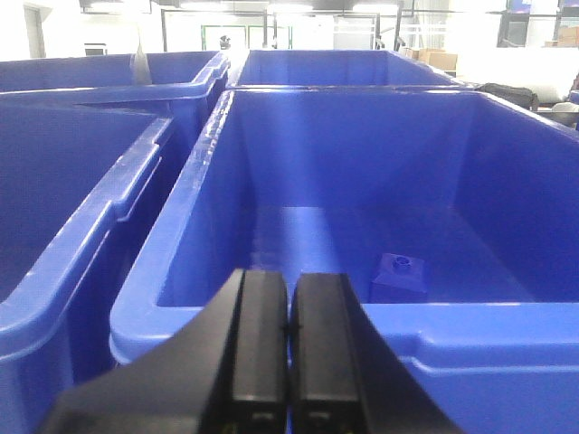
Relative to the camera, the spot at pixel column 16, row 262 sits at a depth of 50 cm.
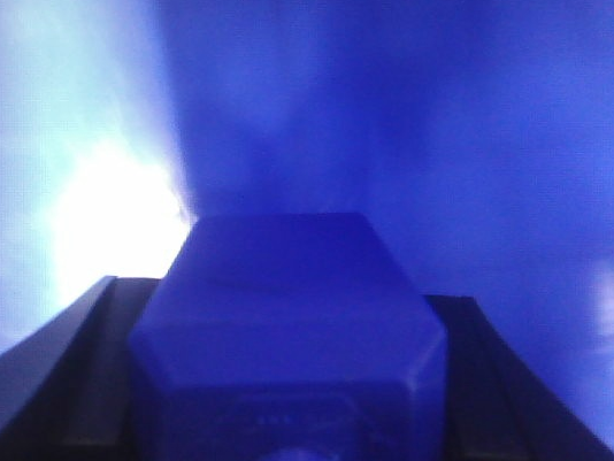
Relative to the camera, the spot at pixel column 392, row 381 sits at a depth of 7 cm.
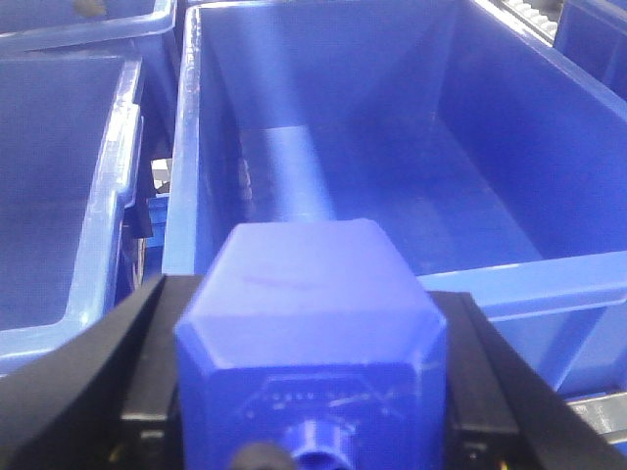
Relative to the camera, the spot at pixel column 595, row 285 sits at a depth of 25 cm.
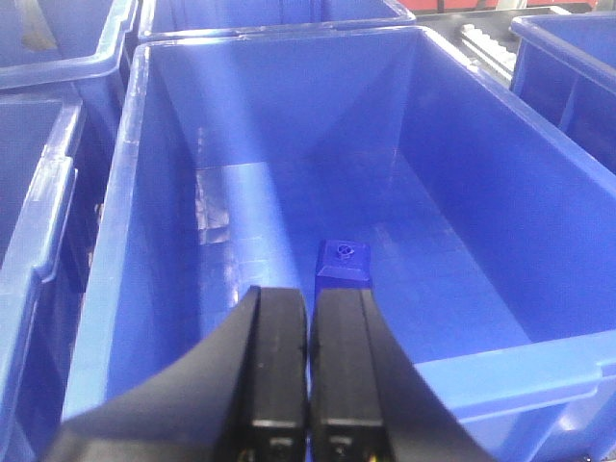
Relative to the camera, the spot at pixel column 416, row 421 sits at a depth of 7 cm.
